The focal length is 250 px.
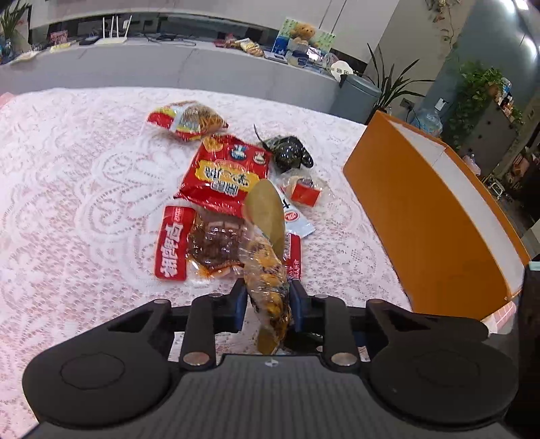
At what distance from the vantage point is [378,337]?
2.91 inches

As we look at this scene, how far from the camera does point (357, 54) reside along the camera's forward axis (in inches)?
57.74

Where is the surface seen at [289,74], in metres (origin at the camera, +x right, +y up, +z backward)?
(0.109, 0.904, -1.313)

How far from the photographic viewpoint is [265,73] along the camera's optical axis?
128.4cm

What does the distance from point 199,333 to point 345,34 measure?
1.937 meters

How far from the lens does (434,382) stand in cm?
4.4

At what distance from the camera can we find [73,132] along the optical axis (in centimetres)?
26.0

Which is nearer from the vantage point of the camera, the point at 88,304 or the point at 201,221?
the point at 88,304

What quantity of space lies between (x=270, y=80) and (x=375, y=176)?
129.7 cm

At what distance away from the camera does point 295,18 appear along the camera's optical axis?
47.73 inches

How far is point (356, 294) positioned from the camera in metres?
0.238

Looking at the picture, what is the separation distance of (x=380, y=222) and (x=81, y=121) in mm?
459

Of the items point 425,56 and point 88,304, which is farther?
point 425,56

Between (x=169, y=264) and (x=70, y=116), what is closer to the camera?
(x=169, y=264)

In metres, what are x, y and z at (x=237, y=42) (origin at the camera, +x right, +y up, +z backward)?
(-0.206, 1.118, -1.231)

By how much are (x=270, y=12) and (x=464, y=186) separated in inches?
60.76

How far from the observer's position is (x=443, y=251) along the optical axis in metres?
0.214

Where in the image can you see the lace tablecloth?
(84,202)
